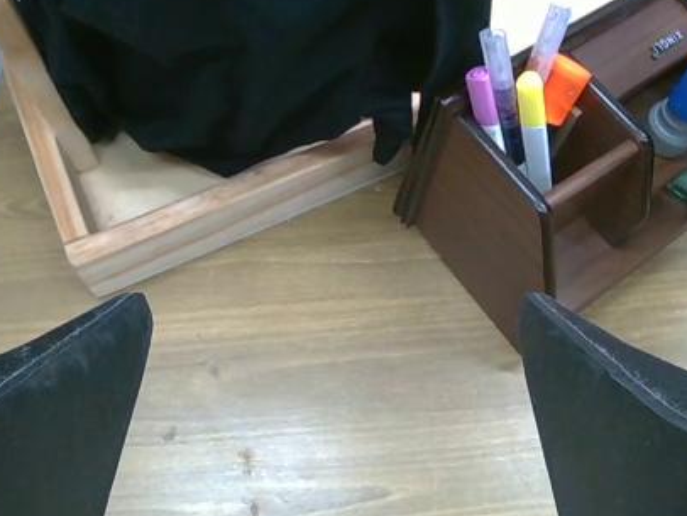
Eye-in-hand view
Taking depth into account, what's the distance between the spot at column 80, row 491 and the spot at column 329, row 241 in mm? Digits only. 350
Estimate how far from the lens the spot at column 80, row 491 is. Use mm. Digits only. 118
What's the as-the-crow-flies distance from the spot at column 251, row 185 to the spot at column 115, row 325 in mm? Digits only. 292
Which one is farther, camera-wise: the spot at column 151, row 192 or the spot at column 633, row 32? spot at column 151, row 192
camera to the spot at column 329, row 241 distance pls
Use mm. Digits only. 462
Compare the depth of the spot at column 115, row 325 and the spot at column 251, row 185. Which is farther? spot at column 251, row 185
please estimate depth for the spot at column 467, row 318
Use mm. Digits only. 441
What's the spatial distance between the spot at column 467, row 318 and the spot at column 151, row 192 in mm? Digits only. 237
